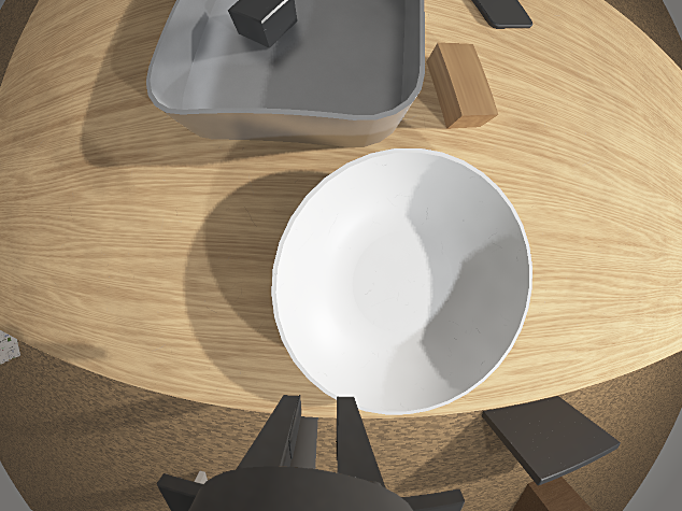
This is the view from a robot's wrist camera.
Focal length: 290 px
1. What's the distance to the bowl at x=401, y=281 from the camera position?
1: 3.0 centimeters
2: 22.1 centimeters
3: 5.9 centimeters
4: 11.4 centimeters
2
2. Please estimate how far the bin at x=295, y=72 lies from the bowl at x=401, y=281.
1: 9.5 centimeters
2: 2.4 centimeters
3: 19.0 centimeters
4: 4.8 centimeters
3
3. What distance is there between the block at x=460, y=85 and the spot at pixel x=222, y=131?
1: 50.2 centimeters
2: 30.3 centimeters
3: 18.3 centimeters
4: 11.0 centimeters
3
4. What's the distance to the bin at x=295, y=72 from the camera position?
1: 95.9 centimeters
2: 34.3 centimeters
3: 57.4 centimeters
4: 20.5 centimeters
4
5. Distance of the block at x=460, y=85 from the lens?
1: 5.1 centimeters
2: 9.7 centimeters
3: 18.3 centimeters
4: 2.7 centimeters
3
6. camera to the spot at pixel x=222, y=131 distance pls
1: 5.8 centimeters
2: 12.9 centimeters
3: 8.7 centimeters
4: 19.1 centimeters
4
